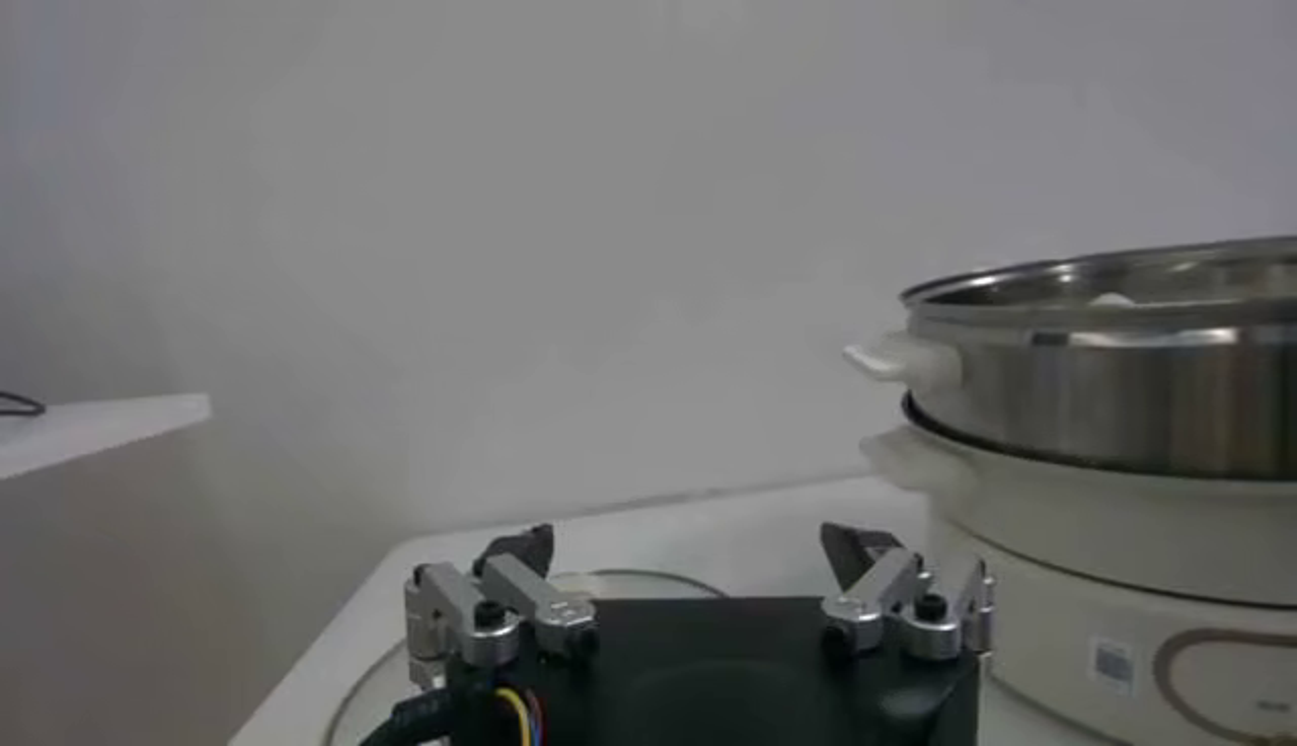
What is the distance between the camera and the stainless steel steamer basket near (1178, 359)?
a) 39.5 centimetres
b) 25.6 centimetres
b)
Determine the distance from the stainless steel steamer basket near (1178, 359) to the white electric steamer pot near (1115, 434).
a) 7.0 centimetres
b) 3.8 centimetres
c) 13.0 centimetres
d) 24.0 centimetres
b)
